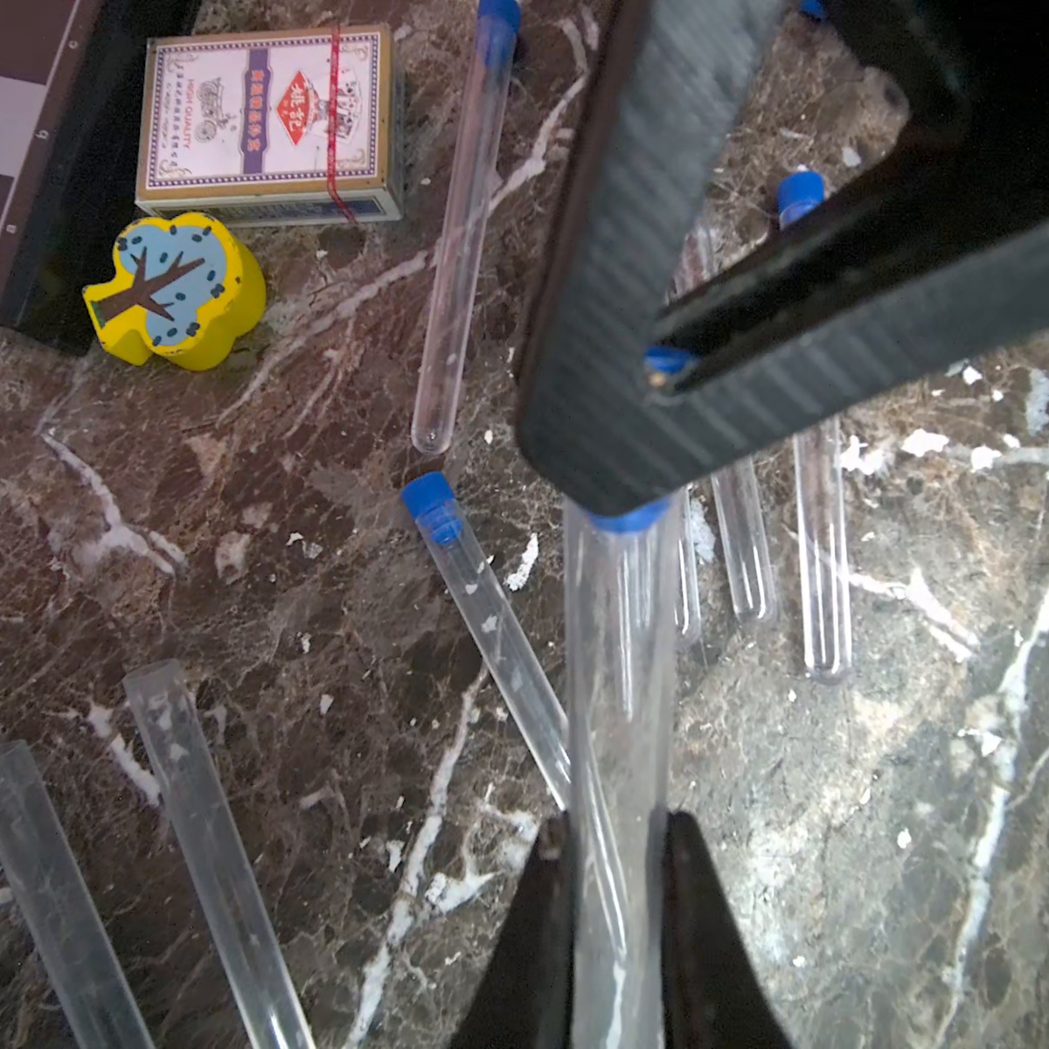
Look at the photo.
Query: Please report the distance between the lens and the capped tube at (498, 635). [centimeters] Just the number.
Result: 19.0
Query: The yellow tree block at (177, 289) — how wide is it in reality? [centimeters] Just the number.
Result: 5.7
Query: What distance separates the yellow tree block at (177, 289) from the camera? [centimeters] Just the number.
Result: 20.3
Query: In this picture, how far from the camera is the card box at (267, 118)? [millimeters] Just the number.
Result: 206
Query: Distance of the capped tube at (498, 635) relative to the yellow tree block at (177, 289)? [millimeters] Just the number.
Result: 158
